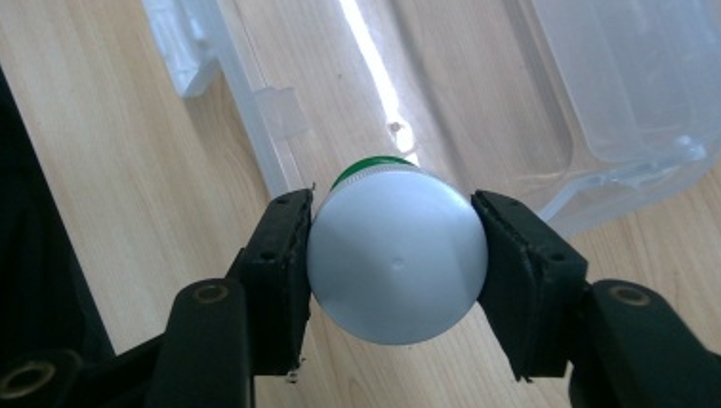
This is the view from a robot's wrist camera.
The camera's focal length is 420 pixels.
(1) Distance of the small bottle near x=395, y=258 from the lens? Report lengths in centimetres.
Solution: 8.7 centimetres.
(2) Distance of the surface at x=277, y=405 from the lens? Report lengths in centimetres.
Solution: 26.7 centimetres.
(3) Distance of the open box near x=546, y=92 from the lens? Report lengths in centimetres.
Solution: 27.6 centimetres.
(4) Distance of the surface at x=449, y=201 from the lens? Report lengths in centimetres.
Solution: 8.7 centimetres.
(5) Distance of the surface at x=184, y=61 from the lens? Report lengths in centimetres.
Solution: 20.3 centimetres.
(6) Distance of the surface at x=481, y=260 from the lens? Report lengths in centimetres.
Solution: 9.0 centimetres.
